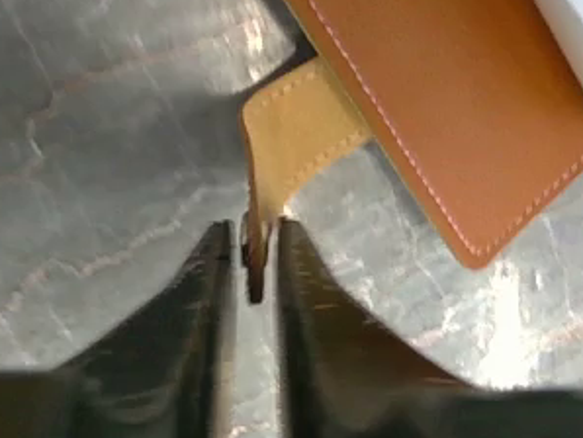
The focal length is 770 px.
Operator: What depth would a depth sensor at the camera report for pixel (x=265, y=413)?
Robot: about 188mm
Operator: Say the depth of pixel (x=157, y=358).
Robot: about 85mm
Operator: Please give distance of pixel (x=89, y=61) from pixel (x=157, y=358).
Robot: about 73mm
Operator: So how far away from us is pixel (x=10, y=10) in this picture?
Robot: about 129mm
Operator: Distance, pixel (x=10, y=10) to pixel (x=96, y=87)?
Robot: about 21mm
Operator: Find the distance between pixel (x=137, y=104) and pixel (x=265, y=413).
Robot: about 84mm
Operator: How far from the camera would you say pixel (x=96, y=87) is?
Robot: about 140mm
